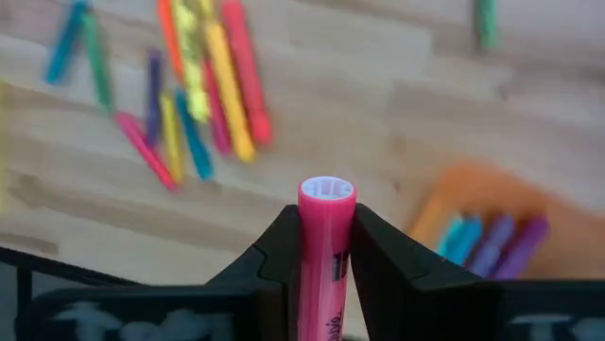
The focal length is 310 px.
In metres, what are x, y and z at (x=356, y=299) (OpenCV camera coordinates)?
(0.059, 0.138, 0.324)

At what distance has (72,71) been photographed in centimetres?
28.9

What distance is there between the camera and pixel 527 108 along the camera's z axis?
0.858 feet

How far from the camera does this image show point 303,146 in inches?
11.35

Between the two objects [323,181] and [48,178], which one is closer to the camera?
[323,181]

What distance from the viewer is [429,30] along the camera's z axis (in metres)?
0.25

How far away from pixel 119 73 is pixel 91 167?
0.10 metres

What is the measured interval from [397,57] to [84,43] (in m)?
0.28

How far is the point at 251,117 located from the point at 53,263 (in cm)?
29.5

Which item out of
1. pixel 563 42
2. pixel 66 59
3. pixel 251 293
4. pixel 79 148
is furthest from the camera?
pixel 79 148

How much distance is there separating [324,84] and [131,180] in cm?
21.6

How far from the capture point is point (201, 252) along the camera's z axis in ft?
1.07

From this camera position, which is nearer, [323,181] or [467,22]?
[323,181]

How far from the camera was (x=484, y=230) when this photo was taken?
0.938ft

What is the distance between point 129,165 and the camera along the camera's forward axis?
1.013 ft

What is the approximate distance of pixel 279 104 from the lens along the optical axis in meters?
0.28

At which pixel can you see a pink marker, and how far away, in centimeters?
[327, 257], 9.3 centimeters

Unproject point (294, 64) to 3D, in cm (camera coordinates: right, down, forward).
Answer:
(-0.6, -9.1, 27.1)
